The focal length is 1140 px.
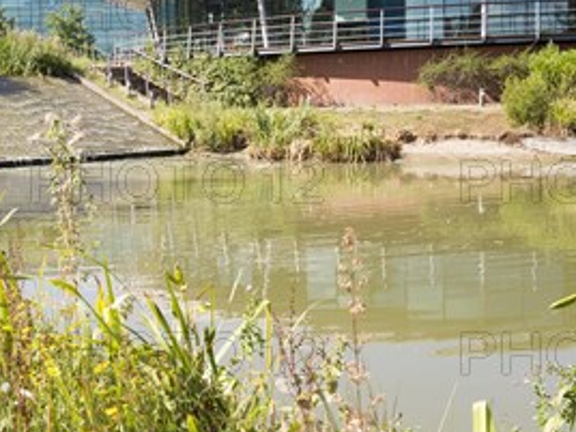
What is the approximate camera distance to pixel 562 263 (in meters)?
10.1

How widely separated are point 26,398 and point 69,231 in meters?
0.67

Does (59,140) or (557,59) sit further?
(557,59)

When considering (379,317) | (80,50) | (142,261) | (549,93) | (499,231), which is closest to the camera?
(379,317)

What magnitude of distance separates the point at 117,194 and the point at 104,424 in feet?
46.6

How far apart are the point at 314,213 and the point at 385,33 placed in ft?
57.6

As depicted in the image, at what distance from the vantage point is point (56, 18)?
46404mm

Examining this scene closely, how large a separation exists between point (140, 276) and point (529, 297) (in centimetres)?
303

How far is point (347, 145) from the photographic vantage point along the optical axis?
22.0 meters

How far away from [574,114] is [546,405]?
804 inches

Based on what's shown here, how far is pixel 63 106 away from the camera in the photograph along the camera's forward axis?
2837 cm

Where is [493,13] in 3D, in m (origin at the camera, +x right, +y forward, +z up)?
(5.23, 29.53, 5.15)

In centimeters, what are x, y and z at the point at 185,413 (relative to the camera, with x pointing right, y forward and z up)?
(-27, 294, -51)

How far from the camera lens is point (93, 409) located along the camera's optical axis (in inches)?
107

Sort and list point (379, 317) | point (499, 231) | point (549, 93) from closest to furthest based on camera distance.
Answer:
point (379, 317), point (499, 231), point (549, 93)

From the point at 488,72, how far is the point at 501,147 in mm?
4803

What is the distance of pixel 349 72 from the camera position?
1190 inches

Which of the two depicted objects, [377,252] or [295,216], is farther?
[295,216]

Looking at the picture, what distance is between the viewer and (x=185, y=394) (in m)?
2.97

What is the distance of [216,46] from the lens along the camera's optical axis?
112 feet

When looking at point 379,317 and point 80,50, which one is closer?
point 379,317

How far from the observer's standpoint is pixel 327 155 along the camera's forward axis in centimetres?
2214

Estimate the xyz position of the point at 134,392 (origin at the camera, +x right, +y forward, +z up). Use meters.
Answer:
(-0.38, 2.79, -0.43)
